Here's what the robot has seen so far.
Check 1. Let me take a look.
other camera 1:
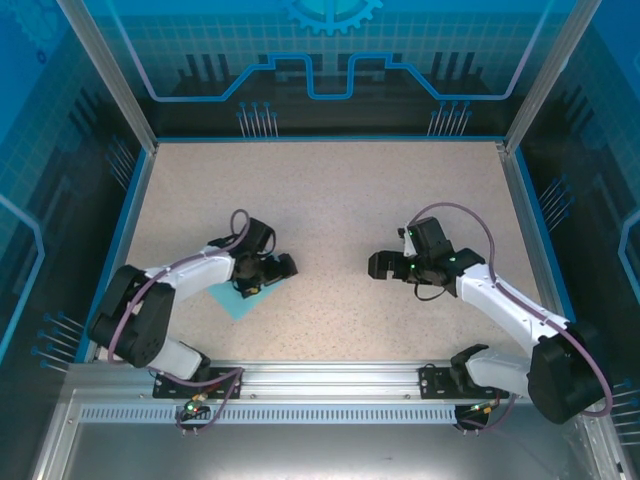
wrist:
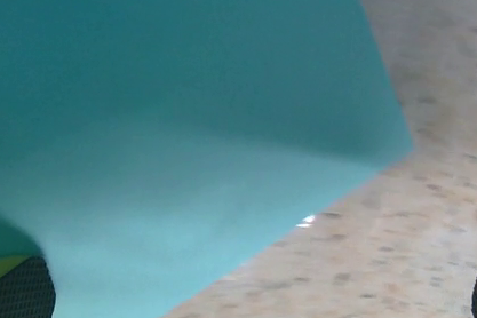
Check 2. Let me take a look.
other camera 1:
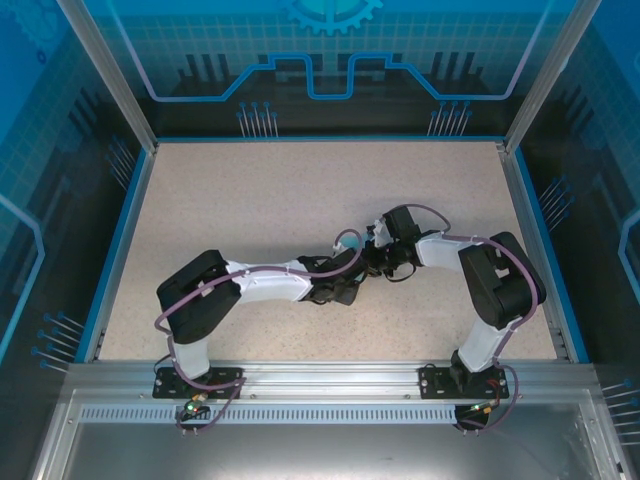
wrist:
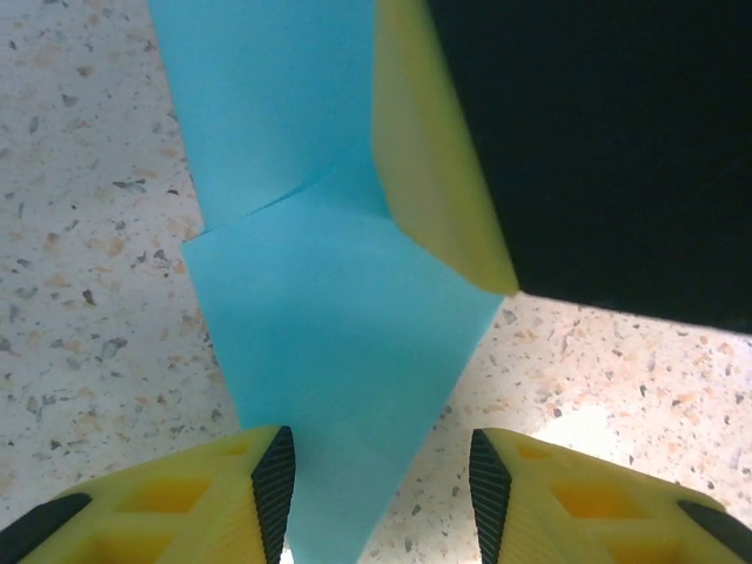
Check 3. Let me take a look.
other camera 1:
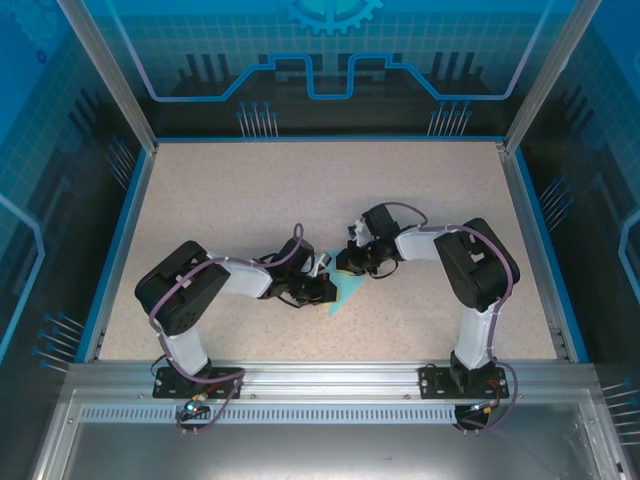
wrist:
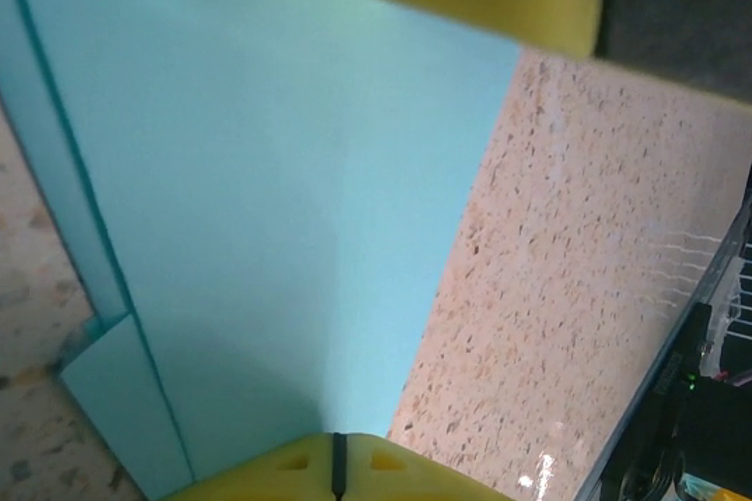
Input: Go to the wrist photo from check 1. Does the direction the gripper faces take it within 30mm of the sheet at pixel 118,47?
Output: Nope
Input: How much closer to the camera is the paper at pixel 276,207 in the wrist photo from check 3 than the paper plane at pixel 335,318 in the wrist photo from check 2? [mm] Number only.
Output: 30
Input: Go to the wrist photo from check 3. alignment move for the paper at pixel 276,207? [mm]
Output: 9 left and 46 up
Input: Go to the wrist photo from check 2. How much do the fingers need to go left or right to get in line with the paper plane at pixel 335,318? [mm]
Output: 11 left
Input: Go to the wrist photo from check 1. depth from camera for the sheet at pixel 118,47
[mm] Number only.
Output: 83
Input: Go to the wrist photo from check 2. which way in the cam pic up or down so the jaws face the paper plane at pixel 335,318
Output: up
